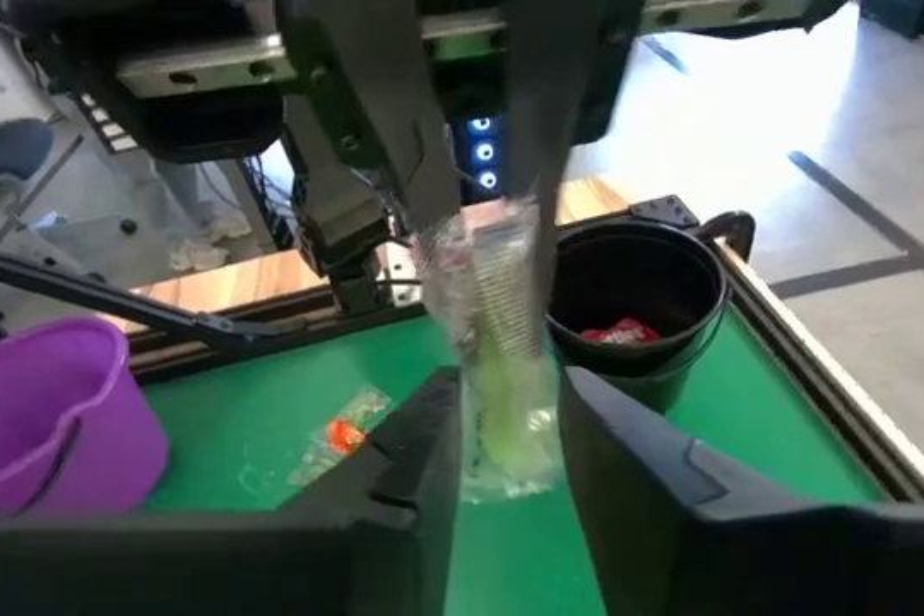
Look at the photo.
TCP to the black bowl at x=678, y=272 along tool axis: 14 inches
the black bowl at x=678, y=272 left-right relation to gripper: right
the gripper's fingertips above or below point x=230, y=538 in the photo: above
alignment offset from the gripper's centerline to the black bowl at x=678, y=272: right by 7 inches / down by 3 inches
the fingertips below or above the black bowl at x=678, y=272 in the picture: below
